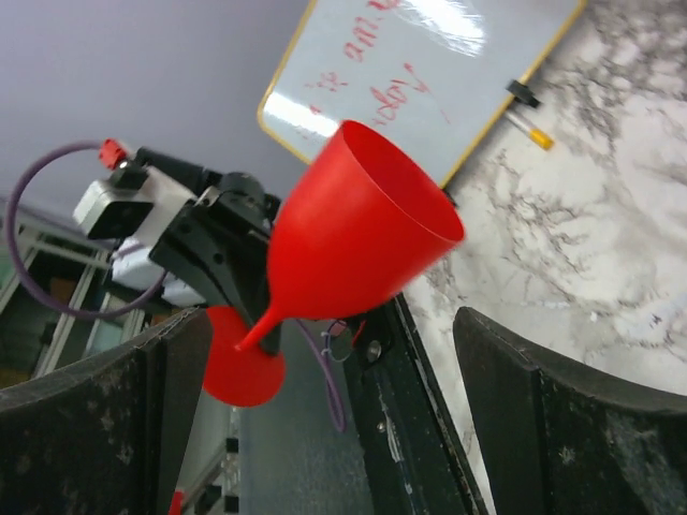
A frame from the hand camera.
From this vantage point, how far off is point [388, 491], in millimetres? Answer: approximately 476 mm
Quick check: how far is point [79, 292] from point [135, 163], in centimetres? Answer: approximately 264.5 cm
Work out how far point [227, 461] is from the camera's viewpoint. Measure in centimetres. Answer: approximately 87.9 cm
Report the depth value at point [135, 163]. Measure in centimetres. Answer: approximately 30.4 cm
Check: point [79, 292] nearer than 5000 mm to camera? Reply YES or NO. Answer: YES
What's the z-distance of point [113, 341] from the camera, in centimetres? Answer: approximately 247.2 cm
